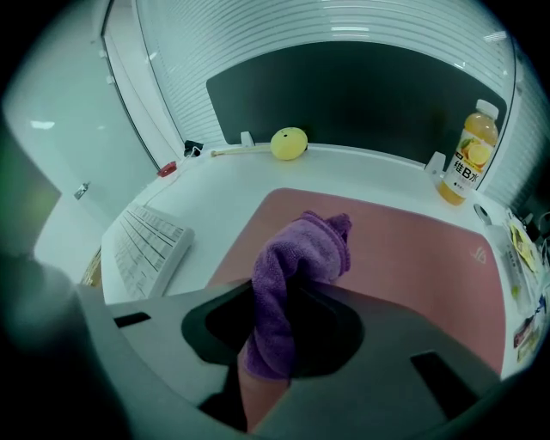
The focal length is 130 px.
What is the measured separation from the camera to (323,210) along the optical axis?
0.564 ft

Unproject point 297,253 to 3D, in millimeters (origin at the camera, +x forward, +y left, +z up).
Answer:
(97, -17, -27)

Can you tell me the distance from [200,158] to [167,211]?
0.298 meters

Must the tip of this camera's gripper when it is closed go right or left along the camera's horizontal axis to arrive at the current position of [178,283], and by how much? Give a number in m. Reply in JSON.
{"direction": "left", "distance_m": 0.119}

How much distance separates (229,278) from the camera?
132 millimetres

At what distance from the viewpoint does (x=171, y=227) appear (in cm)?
15.6

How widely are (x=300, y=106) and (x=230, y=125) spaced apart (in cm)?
23.8

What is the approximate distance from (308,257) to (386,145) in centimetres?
32.0

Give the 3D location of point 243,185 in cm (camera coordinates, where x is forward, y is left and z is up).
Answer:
(25.2, 6.5, 6.5)

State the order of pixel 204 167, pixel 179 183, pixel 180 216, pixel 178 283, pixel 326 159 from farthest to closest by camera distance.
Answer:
pixel 204 167 → pixel 179 183 → pixel 326 159 → pixel 180 216 → pixel 178 283

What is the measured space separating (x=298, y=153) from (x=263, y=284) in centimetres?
26.4

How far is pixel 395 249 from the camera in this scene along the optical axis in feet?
0.379

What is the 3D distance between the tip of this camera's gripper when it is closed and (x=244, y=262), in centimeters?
4.6

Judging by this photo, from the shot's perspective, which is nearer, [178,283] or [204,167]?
[178,283]

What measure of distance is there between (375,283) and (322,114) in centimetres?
32.9

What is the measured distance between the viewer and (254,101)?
275mm

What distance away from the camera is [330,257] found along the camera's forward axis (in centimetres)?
10.2

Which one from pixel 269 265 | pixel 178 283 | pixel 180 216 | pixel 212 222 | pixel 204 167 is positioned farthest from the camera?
pixel 204 167

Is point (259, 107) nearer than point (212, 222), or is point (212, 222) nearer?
point (212, 222)

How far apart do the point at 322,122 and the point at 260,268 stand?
1.079ft

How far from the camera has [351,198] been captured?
180 mm

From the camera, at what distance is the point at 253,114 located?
307 mm

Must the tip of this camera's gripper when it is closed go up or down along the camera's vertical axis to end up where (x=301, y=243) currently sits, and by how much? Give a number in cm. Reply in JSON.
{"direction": "up", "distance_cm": 3.2}

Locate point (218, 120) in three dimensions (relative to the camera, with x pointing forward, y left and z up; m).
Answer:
(0.362, 0.195, 0.329)

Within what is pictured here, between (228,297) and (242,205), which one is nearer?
(228,297)

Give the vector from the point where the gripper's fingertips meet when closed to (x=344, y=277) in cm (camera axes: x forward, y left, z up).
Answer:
(0.6, -7.4, -0.6)

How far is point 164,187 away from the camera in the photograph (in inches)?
13.74
